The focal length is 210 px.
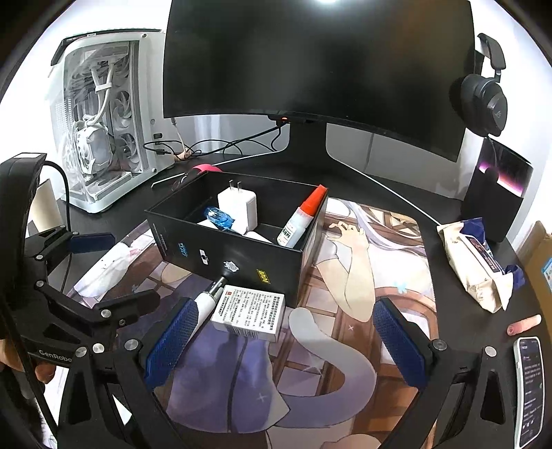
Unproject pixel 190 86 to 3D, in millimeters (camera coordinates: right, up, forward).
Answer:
(-197, 316, 319)

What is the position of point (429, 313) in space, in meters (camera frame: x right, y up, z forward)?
(0.158, -0.080, 0.185)

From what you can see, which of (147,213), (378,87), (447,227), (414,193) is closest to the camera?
(147,213)

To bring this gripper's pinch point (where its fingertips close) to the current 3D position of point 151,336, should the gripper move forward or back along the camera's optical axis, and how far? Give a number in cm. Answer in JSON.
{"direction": "back", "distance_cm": 5.9}

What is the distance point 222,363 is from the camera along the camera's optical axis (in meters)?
0.148

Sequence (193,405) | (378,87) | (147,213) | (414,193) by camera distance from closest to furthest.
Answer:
1. (193,405)
2. (147,213)
3. (378,87)
4. (414,193)

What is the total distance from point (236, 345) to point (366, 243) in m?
0.208

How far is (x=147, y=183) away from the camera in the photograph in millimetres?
427

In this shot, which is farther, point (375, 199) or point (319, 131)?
point (319, 131)

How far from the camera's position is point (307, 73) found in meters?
0.258

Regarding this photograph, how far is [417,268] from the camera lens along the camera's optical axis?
23.9 cm

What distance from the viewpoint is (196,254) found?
0.649 feet

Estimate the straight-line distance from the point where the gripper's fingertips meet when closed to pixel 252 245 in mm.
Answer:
53

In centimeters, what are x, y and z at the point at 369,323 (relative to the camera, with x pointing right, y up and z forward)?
(8.0, -8.0, 18.1)

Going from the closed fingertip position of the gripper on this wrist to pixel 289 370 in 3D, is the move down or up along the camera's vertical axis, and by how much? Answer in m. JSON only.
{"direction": "down", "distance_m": 0.067}

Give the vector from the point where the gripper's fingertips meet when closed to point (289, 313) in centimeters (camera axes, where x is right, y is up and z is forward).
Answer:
(0.2, -3.2, 6.2)

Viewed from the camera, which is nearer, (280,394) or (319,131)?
(280,394)

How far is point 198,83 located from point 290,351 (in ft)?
1.539

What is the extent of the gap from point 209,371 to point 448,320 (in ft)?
0.819

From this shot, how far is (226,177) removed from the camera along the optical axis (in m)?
0.269

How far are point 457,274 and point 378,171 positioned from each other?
34.9 cm

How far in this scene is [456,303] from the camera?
19.3 centimetres

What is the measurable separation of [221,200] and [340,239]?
0.164 meters

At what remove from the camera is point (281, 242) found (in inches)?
9.81

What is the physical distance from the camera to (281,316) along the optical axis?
17.7cm

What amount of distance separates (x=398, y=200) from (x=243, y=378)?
384 mm
